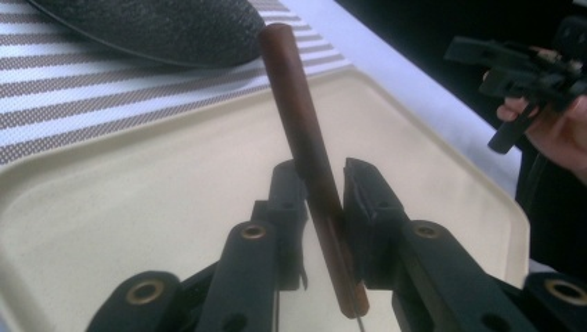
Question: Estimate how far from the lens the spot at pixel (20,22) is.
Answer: 20.5 cm.

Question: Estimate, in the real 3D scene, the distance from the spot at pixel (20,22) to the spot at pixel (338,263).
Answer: 26.3 cm.

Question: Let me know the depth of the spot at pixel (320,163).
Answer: 8.3 cm.

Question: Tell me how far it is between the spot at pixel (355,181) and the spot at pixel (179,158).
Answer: 13.6 cm.

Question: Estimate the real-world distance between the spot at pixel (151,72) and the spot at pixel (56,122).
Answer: 8.0 cm.

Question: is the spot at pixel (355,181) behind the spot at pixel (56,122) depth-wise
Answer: Nope.

